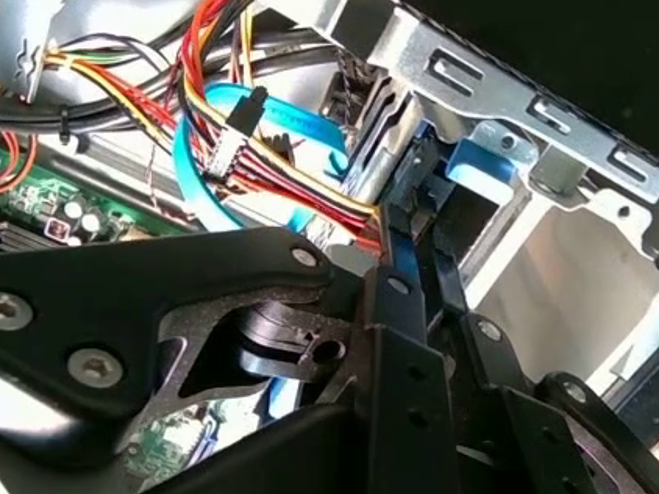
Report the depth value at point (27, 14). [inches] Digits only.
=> 9.2
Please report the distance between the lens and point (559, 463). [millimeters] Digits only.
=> 85
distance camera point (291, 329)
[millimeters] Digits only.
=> 109
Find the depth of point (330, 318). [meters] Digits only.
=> 0.109
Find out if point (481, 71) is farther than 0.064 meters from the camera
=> yes
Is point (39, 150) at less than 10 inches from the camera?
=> no
